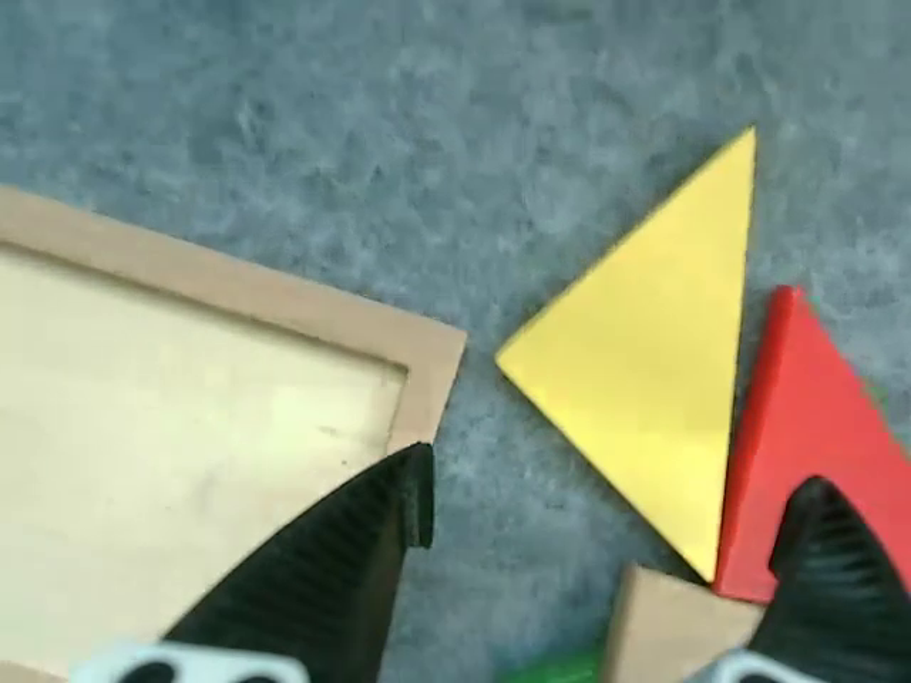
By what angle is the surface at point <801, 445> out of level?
0°.
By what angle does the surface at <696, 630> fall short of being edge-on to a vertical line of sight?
73°.
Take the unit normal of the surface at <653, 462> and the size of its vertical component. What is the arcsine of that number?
90°.
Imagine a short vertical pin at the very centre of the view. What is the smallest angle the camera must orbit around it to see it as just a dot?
10°.
